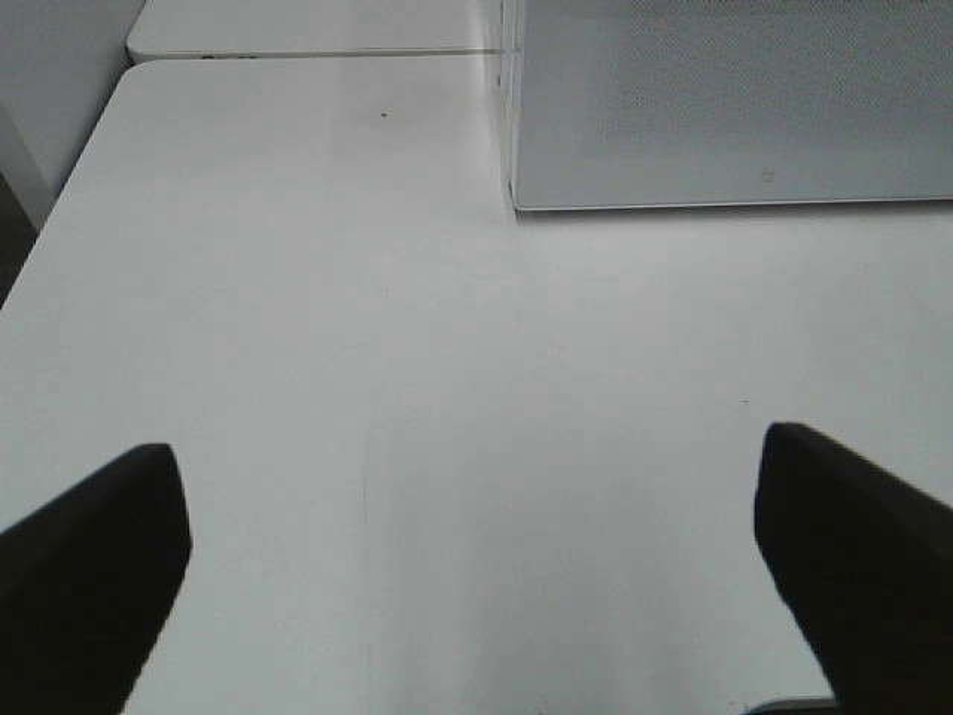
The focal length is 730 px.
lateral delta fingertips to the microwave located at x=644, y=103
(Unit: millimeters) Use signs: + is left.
-111

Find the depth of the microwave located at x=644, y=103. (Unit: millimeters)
459

